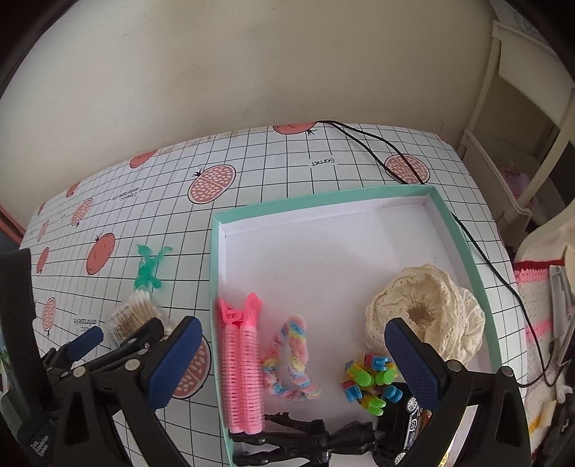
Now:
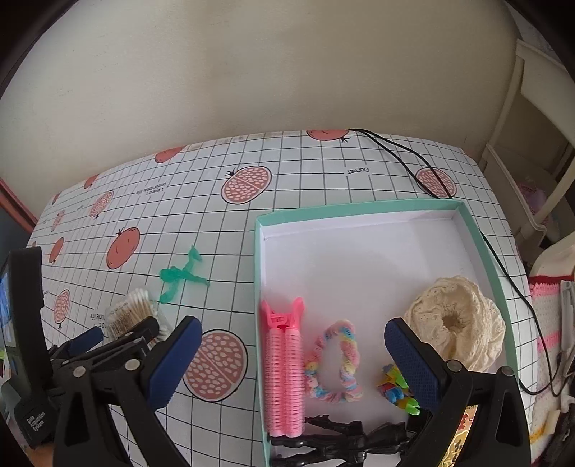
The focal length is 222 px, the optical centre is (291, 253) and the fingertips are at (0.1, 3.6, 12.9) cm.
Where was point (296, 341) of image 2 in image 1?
[250, 337]
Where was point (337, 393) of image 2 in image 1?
[297, 391]
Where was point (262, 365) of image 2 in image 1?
[218, 361]
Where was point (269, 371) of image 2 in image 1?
[225, 367]
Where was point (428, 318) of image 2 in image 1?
[392, 311]
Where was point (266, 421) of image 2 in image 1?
[225, 417]
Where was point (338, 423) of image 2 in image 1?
[299, 421]
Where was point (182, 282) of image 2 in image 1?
[151, 283]
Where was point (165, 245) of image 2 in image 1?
[136, 249]
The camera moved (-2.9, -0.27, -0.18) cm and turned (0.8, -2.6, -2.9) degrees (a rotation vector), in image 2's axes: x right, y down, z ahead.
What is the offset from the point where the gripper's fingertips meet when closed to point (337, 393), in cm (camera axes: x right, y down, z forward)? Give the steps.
In image 1: (297, 391)
Lens distortion: too large to triangulate
Estimated depth ≈ 14.1 cm
Right of the camera ≈ 3.5 cm
Down from the camera ≈ 10.7 cm
Offset = (right, down, depth) − fingertips = (3.5, 10.7, 14.1) − (0.1, 3.6, 12.9) = (3.4, 7.1, 1.2) cm
Between the fingers? no
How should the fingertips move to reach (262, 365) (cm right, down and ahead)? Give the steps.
In image 1: (218, 361)
Lens distortion: too large to triangulate
Estimated depth ≈ 14.3 cm
Right of the camera ≈ -2.1 cm
Down from the camera ≈ 8.0 cm
Offset = (right, down, depth) − fingertips = (-2.1, 8.0, 14.3) − (0.1, 3.6, 12.9) = (-2.2, 4.4, 1.4) cm
Between the fingers? no
